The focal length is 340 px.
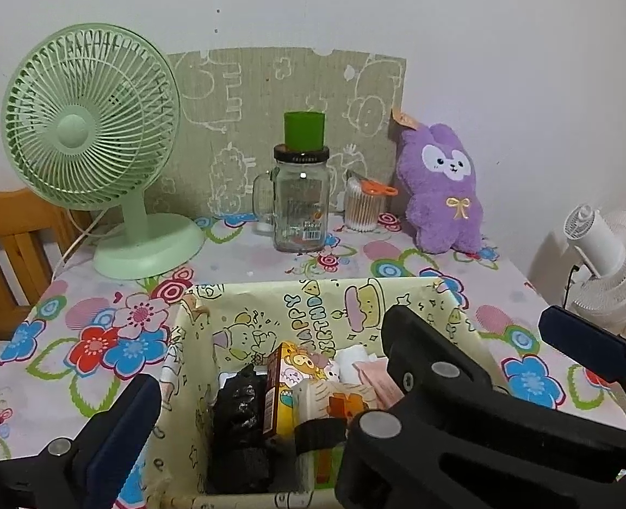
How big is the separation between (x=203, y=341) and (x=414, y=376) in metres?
0.18

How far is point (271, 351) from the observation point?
0.25 meters

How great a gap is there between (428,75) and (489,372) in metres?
0.50

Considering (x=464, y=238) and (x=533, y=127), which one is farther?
(x=533, y=127)

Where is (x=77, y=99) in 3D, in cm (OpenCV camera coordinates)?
(-22.0, -15.6, 23.8)

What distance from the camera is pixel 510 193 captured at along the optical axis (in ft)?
2.06

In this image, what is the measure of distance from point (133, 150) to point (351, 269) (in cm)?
29.8

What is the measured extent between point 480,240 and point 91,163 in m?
0.55

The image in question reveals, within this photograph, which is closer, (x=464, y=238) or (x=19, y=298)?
(x=464, y=238)

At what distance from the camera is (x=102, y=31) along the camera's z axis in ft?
0.72

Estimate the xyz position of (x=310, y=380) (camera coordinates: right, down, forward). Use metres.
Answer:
(-0.001, 0.072, 0.184)

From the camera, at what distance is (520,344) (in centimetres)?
32.2

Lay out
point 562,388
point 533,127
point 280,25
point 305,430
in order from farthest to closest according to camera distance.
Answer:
point 533,127 > point 280,25 > point 562,388 > point 305,430

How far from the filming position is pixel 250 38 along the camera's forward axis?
43.1cm

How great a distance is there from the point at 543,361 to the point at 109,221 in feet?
2.23

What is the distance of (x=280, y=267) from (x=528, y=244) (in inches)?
25.12

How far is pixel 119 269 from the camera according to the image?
394 millimetres

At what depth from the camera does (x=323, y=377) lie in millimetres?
229

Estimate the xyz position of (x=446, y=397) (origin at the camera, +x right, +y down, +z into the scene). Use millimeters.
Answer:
(30, 30, 64)

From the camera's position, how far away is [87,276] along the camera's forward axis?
392 millimetres

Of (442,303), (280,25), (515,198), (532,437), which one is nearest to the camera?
(532,437)

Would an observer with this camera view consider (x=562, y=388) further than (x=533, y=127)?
No

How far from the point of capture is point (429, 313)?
25.2 centimetres
